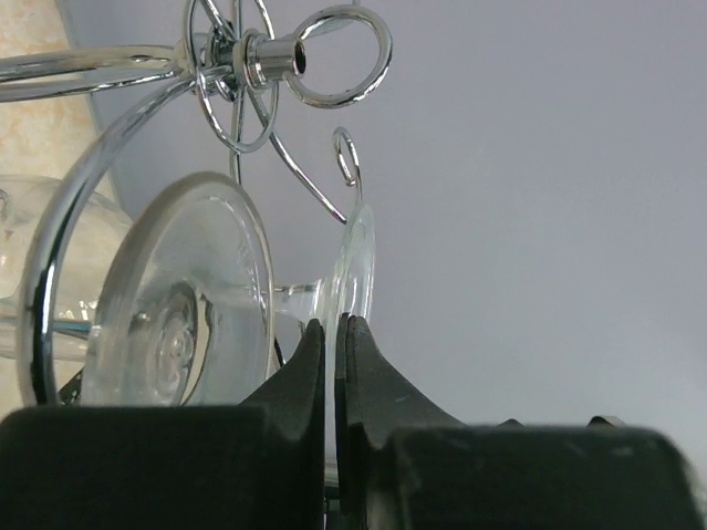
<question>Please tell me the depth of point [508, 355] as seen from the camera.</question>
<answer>Around 0.623 m.</answer>
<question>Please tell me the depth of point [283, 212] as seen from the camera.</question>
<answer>Around 0.601 m.</answer>
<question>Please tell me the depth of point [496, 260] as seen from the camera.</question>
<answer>Around 0.567 m.</answer>
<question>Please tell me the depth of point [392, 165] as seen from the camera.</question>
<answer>Around 0.543 m.</answer>
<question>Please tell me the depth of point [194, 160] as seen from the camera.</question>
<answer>Around 0.585 m.</answer>
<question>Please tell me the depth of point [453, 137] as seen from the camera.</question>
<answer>Around 0.515 m.</answer>
